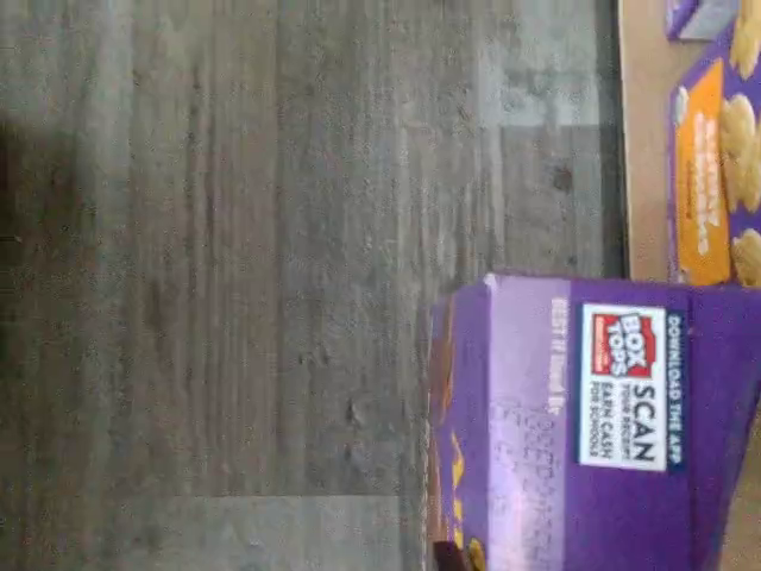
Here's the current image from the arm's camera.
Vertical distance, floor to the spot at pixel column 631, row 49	0.068 metres
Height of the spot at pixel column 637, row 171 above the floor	0.067 metres
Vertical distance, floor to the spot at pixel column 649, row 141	0.068 metres
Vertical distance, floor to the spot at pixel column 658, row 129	0.069 metres
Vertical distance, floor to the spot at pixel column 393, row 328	0.000 metres
